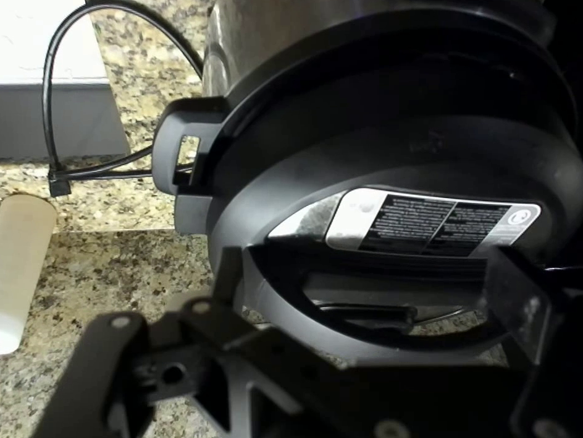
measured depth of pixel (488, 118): 0.200 m
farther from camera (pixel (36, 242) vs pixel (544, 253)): pixel (36, 242)
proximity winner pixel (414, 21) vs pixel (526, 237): pixel (414, 21)
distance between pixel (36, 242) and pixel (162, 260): 0.151 m
